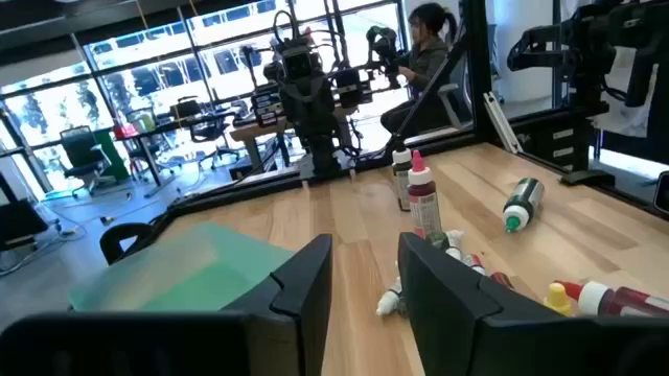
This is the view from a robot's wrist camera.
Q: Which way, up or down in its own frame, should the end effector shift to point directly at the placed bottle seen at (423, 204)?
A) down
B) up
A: A
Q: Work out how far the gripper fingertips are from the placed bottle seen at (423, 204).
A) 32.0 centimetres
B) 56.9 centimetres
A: A
